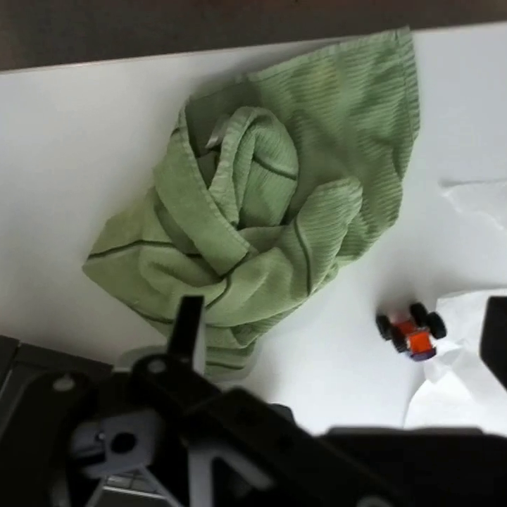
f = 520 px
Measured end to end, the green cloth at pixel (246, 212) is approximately 34.8 cm.
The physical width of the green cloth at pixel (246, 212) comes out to 21.5 cm.
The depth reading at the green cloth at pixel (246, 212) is 46.6 cm.
